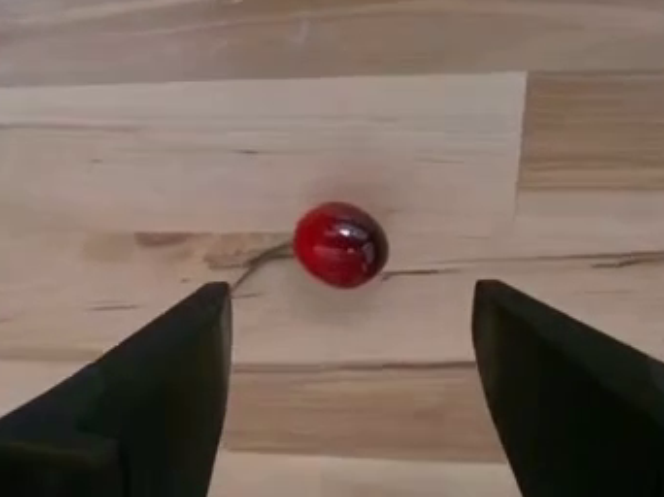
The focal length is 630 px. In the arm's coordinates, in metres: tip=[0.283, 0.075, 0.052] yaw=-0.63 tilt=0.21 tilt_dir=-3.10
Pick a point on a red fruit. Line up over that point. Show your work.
Red fruit: pixel (338, 235)
Spot straight below the gripper: (382, 156)
Offset right in the picture ≈ -0.009 m
Offset up in the picture ≈ -0.014 m
Picture right, in the arm's axes = (cos(yaw), sin(yaw)) = (cos(-0.63), sin(-0.63)) = (0.808, -0.589)
Picture up, in the arm's axes = (-sin(yaw), cos(yaw)) = (0.589, 0.808)
Move = offset right * picture right + offset up * picture up = -0.009 * (0.808, -0.589) + (-0.014) * (0.589, 0.808) = (-0.016, -0.006) m
Target = tip + move = (0.283, 0.075) + (-0.016, -0.006) = (0.267, 0.069) m
Distance to move = sqrt((-0.016)^2 + (-0.006)^2) = 0.017 m
Already lined up (within 0.02 m)? 0.017 < 0.02, so yes
